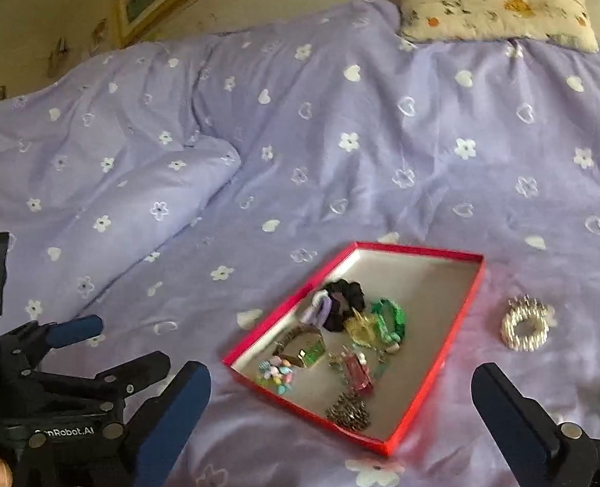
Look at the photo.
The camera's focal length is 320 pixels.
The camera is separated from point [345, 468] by 176 mm.
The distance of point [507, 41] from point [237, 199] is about 739 mm.
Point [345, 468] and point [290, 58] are 771 mm apart.
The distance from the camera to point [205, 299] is 478 mm.
